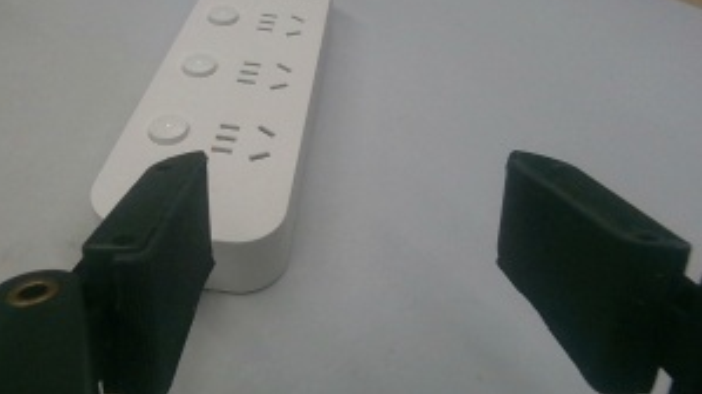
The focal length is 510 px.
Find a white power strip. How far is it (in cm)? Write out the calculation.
Location: (226, 102)
Endpoints: (139, 105), (304, 132)
Apparent size = √((304 - 139)² + (132 - 105)²) = 167 px
Real size ≈ 6.7 cm
Distance = focal length · real size / apparent size = 510 · 6.7 / 167 = 20.5 cm
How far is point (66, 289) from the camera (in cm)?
6.4
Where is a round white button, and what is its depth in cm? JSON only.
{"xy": [167, 127], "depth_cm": 19.2}
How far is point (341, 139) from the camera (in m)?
0.243
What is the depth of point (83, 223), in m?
0.198
